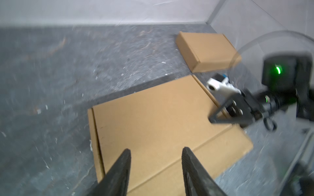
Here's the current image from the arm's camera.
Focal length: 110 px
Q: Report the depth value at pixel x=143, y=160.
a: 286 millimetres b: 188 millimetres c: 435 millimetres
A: b: 188 millimetres
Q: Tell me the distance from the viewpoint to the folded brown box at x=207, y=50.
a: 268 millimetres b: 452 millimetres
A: b: 452 millimetres
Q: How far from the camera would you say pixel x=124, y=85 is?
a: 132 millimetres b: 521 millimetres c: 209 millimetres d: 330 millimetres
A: d: 330 millimetres
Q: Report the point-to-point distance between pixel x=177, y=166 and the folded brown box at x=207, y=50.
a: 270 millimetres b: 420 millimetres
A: b: 420 millimetres
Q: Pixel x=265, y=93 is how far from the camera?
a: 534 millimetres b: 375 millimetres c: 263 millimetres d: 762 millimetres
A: c: 263 millimetres
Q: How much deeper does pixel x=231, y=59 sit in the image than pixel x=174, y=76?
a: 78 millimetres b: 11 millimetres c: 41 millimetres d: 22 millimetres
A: a: 78 millimetres
